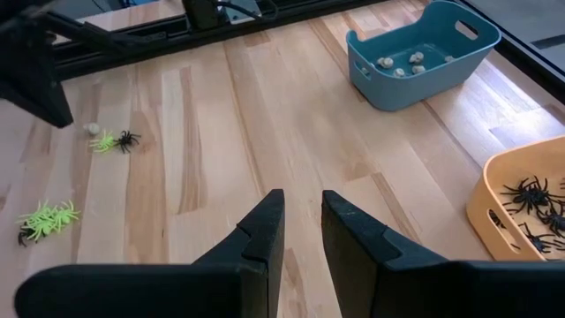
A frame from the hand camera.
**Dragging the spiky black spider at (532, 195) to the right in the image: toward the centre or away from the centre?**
away from the centre

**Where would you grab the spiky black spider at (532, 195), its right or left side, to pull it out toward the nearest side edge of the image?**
right

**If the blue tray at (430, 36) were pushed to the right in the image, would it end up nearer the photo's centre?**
no

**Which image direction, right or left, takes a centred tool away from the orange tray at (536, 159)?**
left

